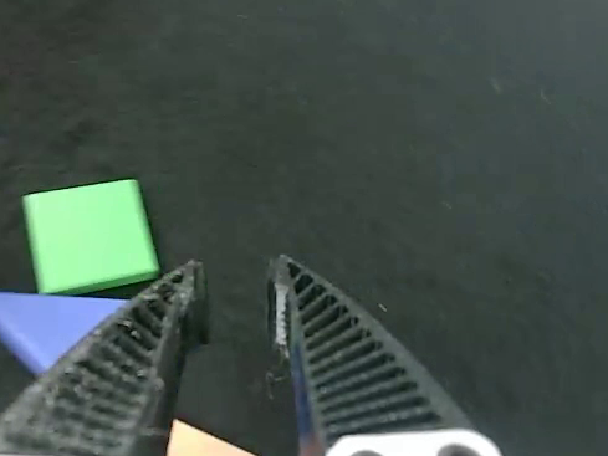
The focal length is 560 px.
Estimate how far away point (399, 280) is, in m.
0.212
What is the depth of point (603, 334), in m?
0.221
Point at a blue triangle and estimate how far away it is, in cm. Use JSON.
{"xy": [37, 326], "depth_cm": 16.3}
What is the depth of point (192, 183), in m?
0.211
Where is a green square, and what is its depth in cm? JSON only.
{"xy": [90, 239], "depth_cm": 18.3}
